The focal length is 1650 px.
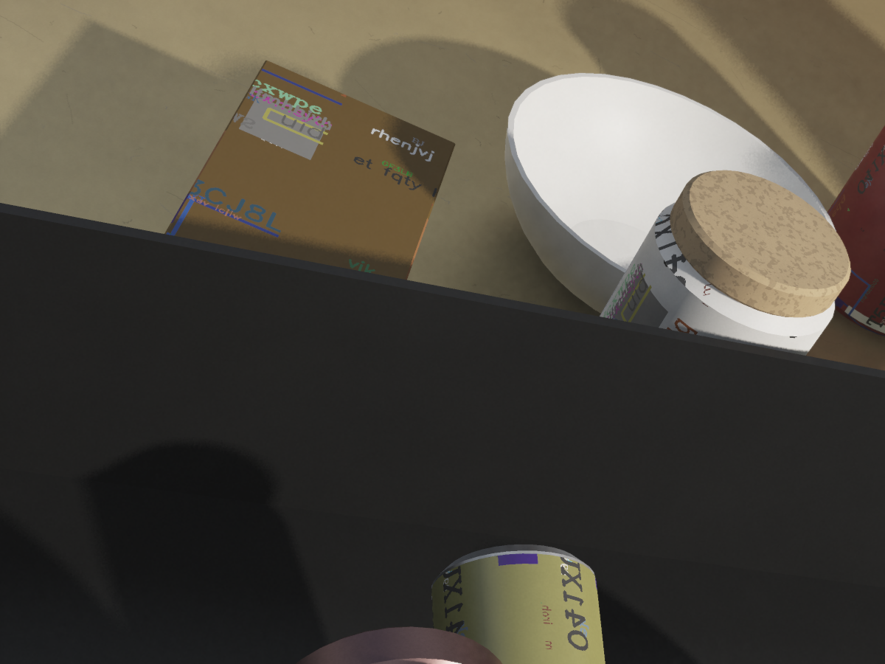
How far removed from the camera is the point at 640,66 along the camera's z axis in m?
0.996

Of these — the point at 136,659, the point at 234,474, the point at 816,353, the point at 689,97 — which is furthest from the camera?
the point at 689,97

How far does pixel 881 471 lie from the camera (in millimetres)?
665

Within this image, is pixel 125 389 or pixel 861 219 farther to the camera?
pixel 861 219

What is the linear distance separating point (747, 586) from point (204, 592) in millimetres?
238

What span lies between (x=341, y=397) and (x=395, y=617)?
0.086 meters

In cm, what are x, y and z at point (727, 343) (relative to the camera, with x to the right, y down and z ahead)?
(10.4, 0.4, 60.4)

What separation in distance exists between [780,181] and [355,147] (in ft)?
0.828

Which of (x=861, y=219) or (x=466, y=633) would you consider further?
(x=861, y=219)

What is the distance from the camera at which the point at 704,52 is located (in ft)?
3.414

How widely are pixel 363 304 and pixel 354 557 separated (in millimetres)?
113

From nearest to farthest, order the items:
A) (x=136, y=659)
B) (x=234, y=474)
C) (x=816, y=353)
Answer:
(x=136, y=659), (x=234, y=474), (x=816, y=353)

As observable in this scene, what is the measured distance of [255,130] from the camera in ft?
2.289

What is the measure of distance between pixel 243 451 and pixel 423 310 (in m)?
0.091

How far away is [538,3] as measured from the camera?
3.303ft

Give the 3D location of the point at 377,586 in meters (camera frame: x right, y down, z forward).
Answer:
(-0.024, 0.095, 0.616)

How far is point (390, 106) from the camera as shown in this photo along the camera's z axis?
0.862m

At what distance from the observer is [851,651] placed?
2.248 feet

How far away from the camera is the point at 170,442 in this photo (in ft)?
1.949

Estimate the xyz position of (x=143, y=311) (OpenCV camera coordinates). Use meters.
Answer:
(-0.099, -0.007, 0.548)

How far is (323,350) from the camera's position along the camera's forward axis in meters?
0.573

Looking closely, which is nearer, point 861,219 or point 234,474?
point 234,474

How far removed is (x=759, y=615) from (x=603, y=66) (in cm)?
40.7
